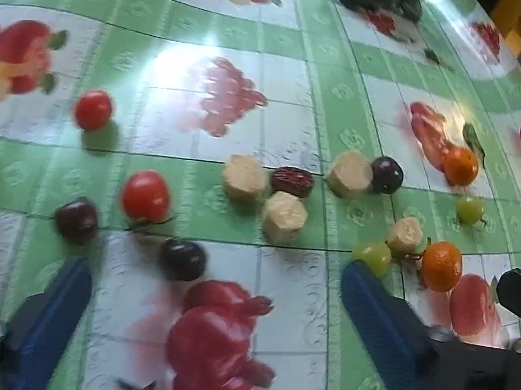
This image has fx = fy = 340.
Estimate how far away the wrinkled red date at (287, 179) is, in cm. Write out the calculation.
Physical size ≈ 3.0 cm
Endpoints: (269, 176), (313, 185)
Size in pixels = sqrt((313 - 269)^2 + (185 - 176)^2) = 45 px
Depth = focal length * physical size / size in pixels = 340 * 3.0 / 45 = 22.7 cm
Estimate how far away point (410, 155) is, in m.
0.269
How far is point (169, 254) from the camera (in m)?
0.183
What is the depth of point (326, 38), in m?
0.346
